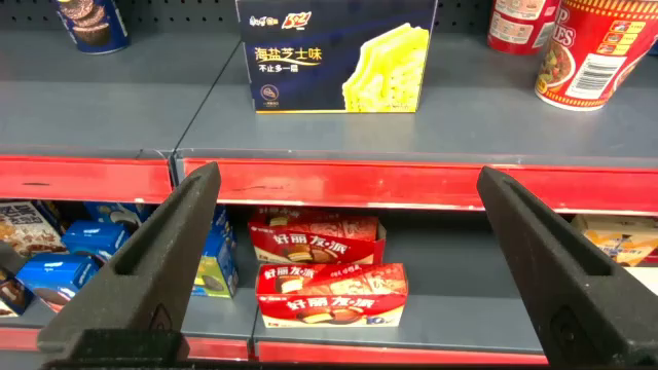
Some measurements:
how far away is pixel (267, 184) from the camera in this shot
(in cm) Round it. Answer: 30 cm
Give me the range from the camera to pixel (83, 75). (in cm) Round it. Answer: 40 cm
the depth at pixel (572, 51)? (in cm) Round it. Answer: 31 cm
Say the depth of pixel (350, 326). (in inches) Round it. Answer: 24 in
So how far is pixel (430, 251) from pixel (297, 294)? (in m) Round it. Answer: 0.34 m
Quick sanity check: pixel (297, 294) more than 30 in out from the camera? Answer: no
